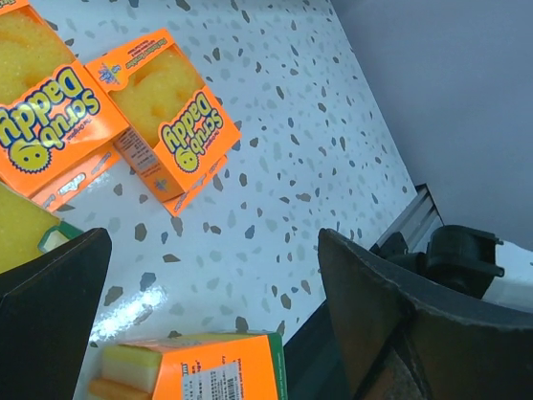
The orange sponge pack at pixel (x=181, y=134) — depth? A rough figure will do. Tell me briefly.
Maybe 13 inches.
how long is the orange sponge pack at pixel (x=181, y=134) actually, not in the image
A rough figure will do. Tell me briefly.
Maybe 6 inches.
